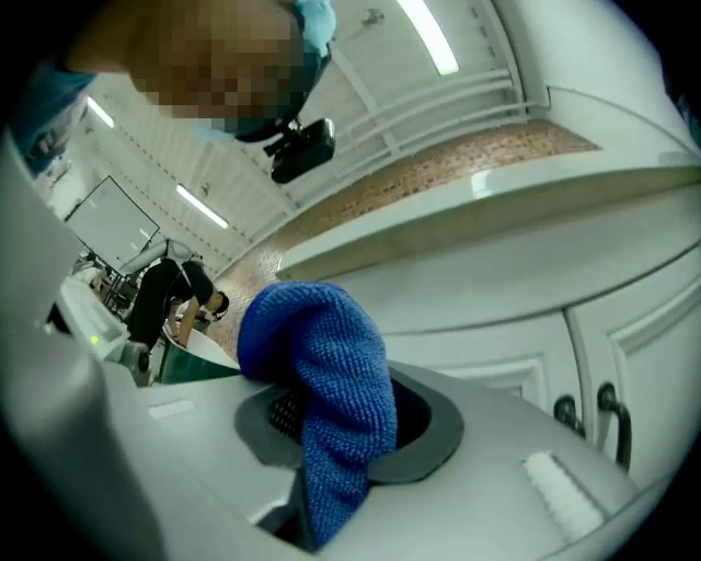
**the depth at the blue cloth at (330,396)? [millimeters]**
Around 54 millimeters.

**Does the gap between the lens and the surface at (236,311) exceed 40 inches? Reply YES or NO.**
YES.

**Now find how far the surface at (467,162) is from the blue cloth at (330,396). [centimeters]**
Around 144.4 centimeters.

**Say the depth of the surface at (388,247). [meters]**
Around 0.186 meters.

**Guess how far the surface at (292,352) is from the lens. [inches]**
Around 2.6 inches.

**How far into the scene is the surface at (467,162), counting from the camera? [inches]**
Around 34.7 inches.

